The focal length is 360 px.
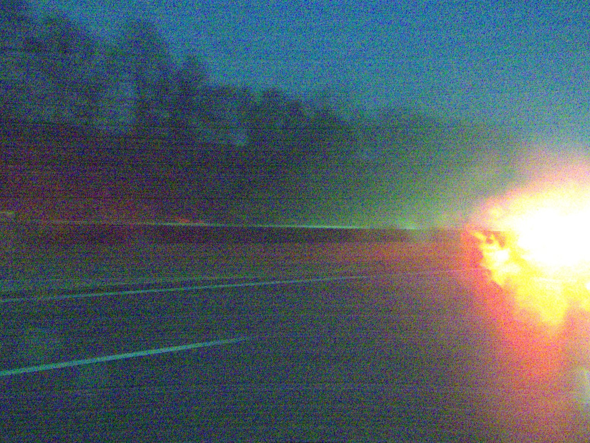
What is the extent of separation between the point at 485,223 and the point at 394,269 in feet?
23.7

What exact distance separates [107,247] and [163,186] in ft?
93.4

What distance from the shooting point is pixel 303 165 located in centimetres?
5835

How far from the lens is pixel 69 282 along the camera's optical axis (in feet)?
27.4

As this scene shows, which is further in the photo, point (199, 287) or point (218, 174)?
point (218, 174)

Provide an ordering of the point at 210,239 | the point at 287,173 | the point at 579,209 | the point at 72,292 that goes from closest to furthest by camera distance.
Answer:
the point at 579,209 → the point at 72,292 → the point at 210,239 → the point at 287,173

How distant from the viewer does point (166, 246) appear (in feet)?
31.2

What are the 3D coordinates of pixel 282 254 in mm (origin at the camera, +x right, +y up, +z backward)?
(-360, -934, -10895)

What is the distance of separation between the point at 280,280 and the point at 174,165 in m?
34.1

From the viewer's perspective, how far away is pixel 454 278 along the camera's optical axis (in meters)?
9.68

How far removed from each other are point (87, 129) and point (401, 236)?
44886mm

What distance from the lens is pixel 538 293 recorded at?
567 cm

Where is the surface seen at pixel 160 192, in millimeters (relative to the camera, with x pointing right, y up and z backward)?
(-12825, 2643, -35477)

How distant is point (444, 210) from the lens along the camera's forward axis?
177 feet

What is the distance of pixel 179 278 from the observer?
934 cm

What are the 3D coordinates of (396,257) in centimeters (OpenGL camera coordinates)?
(367, -126, -1289)

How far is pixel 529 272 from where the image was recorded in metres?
5.88

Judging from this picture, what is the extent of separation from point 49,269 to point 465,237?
557 inches

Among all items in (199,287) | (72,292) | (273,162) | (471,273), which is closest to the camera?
(72,292)

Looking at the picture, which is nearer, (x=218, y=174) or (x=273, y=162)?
(x=218, y=174)

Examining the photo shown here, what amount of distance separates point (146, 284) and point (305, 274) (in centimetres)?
421

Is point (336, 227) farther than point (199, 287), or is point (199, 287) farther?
point (336, 227)

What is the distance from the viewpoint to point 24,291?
26.0 feet
